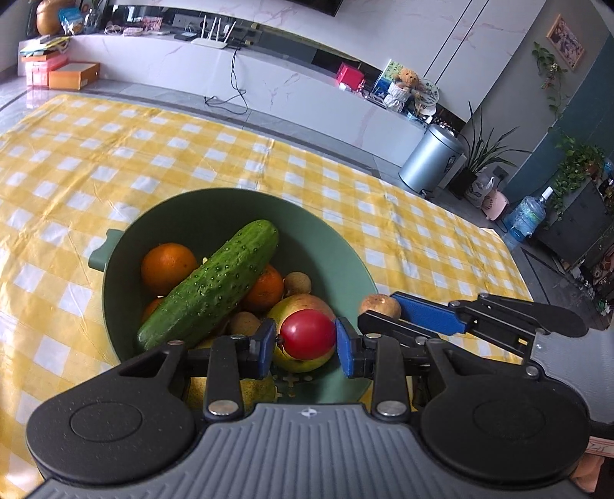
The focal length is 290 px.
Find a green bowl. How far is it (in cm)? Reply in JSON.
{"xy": [318, 237], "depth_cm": 25.7}
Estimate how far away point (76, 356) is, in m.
0.162
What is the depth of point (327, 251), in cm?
25.7
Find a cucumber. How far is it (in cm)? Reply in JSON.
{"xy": [215, 283], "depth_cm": 17.8}
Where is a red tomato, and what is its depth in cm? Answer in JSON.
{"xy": [307, 333], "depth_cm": 14.9}
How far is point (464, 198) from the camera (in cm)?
198.4
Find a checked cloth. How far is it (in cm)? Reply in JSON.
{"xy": [115, 153], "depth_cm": 31.4}
